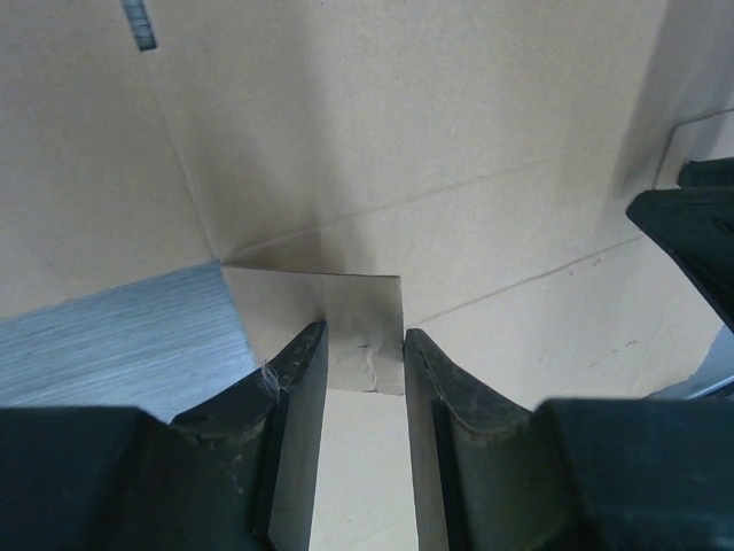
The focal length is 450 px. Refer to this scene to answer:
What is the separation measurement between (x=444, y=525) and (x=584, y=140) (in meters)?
0.163

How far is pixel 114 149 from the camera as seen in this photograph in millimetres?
113

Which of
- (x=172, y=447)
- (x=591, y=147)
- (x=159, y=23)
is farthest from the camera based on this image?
(x=591, y=147)

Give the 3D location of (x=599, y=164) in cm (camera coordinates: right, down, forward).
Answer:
(9.9, -4.8, 19.1)

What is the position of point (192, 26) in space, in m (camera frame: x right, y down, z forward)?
(-0.042, -0.059, 0.105)

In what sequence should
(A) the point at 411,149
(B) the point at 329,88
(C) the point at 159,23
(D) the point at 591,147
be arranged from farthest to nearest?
1. (D) the point at 591,147
2. (A) the point at 411,149
3. (B) the point at 329,88
4. (C) the point at 159,23

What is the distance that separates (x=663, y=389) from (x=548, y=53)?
0.350 metres

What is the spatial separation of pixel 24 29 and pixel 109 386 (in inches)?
4.21

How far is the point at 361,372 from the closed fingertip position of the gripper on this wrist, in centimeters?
1.7

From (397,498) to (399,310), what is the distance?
0.651 ft

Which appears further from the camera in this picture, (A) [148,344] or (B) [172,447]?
(A) [148,344]

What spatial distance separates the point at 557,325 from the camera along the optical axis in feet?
0.821

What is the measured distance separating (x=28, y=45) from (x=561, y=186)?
0.593 feet

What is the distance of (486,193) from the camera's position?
173 millimetres

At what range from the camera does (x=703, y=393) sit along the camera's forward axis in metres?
0.430

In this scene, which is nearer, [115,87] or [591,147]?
[115,87]

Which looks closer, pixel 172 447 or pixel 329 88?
pixel 172 447

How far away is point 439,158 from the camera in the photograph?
6.11 inches

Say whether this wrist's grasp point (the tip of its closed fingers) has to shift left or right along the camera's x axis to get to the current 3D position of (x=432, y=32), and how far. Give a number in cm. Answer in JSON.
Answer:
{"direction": "right", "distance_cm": 2.1}

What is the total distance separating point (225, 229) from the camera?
5.40 inches

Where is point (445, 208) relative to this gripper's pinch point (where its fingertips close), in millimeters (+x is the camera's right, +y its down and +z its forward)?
(31, -43, 19)

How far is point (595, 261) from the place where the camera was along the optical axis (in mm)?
230

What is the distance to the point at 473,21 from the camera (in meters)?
0.133

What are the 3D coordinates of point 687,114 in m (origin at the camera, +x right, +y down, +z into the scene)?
(0.142, -0.072, 0.196)

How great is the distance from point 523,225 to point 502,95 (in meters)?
0.060

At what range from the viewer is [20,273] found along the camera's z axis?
120 mm

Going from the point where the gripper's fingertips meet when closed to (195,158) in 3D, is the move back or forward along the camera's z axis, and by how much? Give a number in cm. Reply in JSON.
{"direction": "back", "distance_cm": 2.7}
